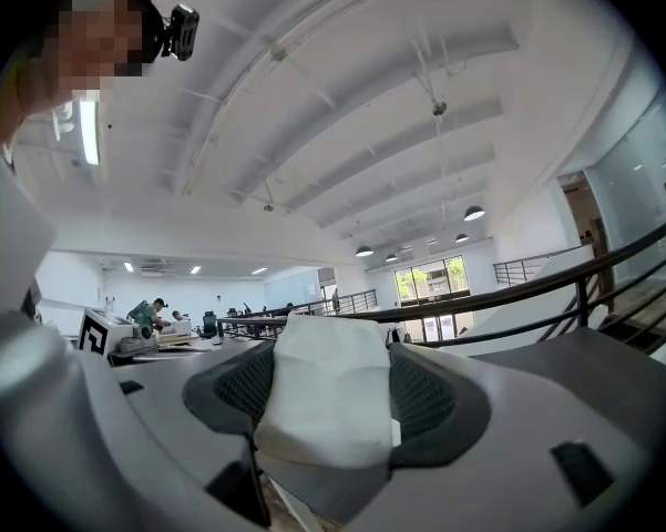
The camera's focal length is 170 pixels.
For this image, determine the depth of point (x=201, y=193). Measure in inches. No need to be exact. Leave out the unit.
121
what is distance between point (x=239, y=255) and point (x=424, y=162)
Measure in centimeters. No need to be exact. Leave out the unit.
503
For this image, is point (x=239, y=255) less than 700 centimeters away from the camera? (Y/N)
Y
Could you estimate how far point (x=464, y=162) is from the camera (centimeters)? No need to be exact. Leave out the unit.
334
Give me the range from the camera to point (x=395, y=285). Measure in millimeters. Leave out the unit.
7460
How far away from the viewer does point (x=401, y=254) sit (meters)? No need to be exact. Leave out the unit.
7.40
